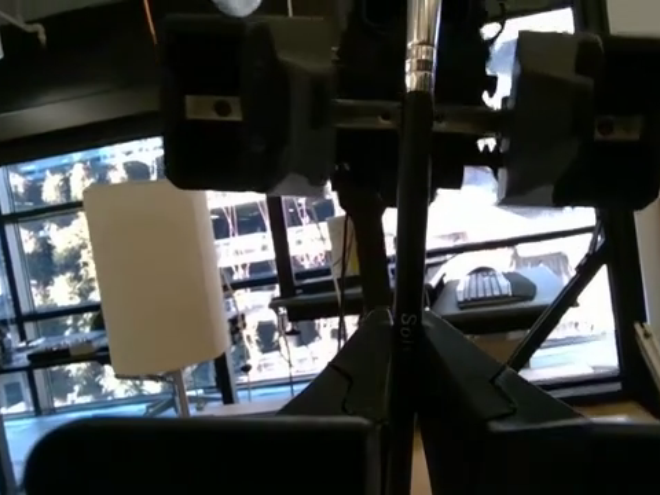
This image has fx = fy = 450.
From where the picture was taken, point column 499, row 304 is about 1.01 m away.
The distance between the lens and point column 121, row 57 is 3.12 m.
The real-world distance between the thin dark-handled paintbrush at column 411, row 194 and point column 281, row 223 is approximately 1.22 m.
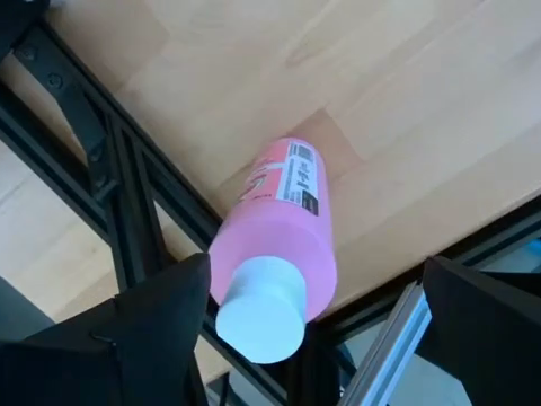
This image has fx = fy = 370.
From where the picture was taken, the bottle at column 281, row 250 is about 0.12 m away.
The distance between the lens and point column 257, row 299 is 0.10 m.
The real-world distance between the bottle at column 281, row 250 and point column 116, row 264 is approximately 0.11 m.
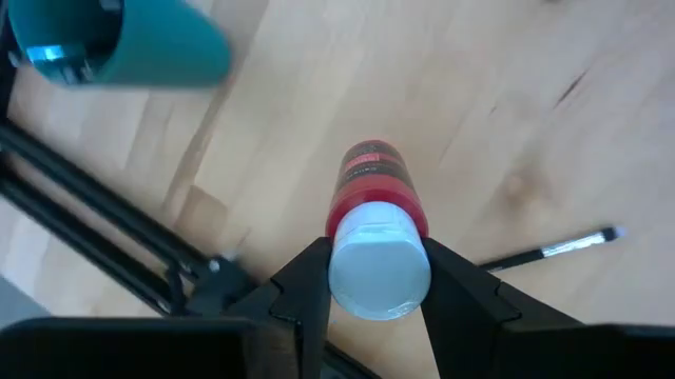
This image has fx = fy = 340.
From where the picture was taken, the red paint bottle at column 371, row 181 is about 0.11 m away.
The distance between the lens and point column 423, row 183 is 0.27 m.
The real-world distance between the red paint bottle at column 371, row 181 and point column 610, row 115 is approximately 0.22 m.
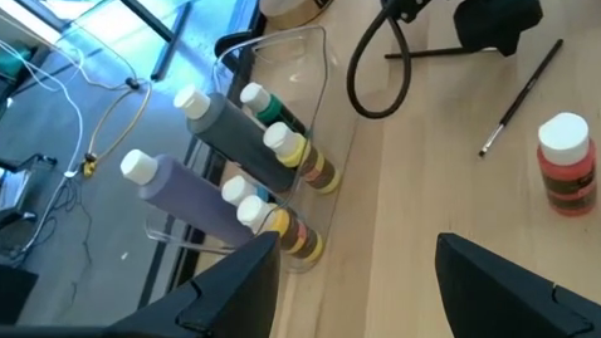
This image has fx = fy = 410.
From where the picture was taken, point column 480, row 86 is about 0.41 m away.
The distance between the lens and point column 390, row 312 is 0.35 m.
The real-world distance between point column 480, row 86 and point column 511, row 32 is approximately 0.10 m.
